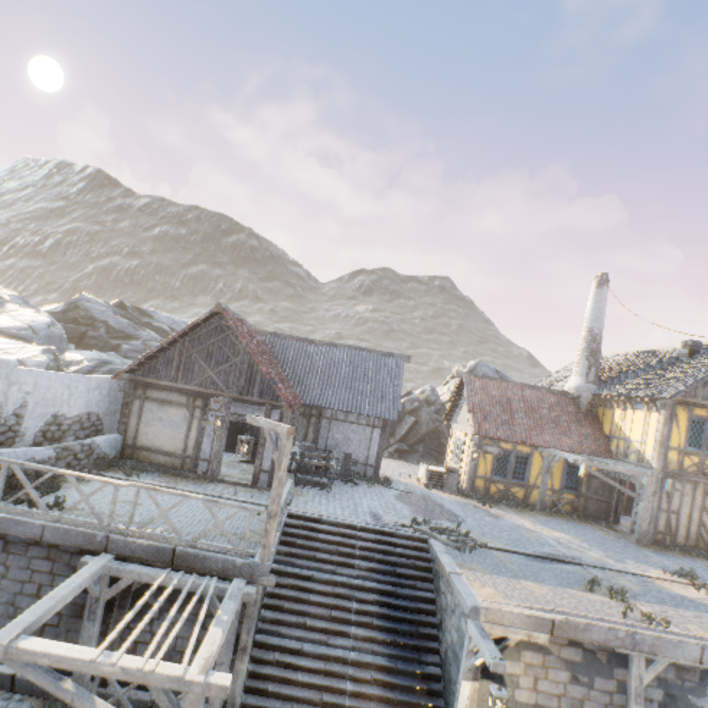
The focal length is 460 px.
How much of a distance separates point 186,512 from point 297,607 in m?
3.79

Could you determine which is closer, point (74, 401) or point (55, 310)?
point (74, 401)

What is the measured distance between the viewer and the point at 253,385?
618 inches

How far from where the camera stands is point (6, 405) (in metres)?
11.2

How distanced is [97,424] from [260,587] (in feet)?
28.7

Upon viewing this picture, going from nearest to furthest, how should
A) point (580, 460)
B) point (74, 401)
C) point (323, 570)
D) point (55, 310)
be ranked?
point (323, 570), point (74, 401), point (580, 460), point (55, 310)

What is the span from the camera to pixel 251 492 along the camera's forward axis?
1519 centimetres

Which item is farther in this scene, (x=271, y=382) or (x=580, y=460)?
(x=580, y=460)

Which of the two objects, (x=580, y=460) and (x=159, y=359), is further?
(x=580, y=460)

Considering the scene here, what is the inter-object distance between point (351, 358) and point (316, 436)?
4185mm

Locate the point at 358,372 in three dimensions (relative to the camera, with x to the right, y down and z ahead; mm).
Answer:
(144, 974, 22107)

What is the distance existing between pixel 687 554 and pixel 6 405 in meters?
23.9

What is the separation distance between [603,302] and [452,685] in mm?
20490

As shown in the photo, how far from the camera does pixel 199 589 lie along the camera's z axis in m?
8.48

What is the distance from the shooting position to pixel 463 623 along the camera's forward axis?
10111 mm

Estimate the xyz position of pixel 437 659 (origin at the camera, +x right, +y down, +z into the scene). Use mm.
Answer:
(1993, 7428, 11057)

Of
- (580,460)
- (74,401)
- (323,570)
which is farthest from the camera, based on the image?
(580,460)

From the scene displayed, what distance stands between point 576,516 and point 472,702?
1399cm

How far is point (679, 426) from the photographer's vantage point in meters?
19.3

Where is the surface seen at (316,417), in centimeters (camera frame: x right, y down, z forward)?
(-180, 302, 2128)

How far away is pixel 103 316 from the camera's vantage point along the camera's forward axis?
3162 cm

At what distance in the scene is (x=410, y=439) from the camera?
30587mm

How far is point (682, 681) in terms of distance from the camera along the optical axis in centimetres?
1013
